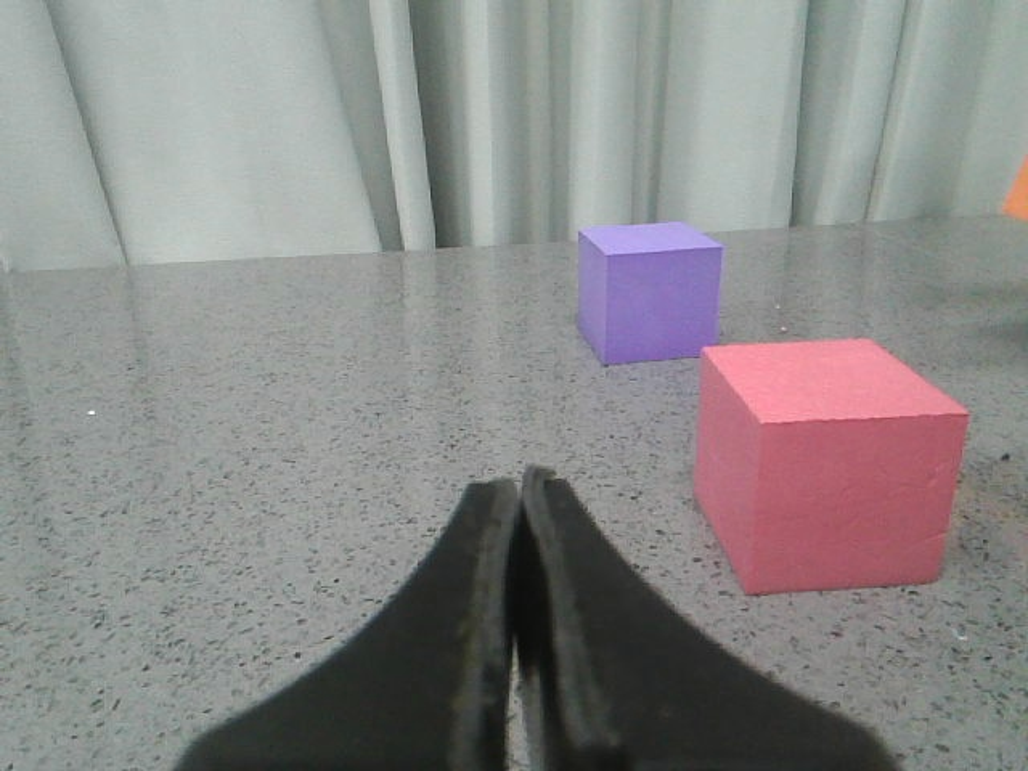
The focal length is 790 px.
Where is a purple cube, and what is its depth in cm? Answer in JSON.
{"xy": [648, 277], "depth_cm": 39.5}
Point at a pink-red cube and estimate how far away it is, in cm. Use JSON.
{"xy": [829, 448], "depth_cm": 22.4}
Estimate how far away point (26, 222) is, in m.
0.602
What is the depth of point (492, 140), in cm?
63.5
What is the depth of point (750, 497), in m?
0.233
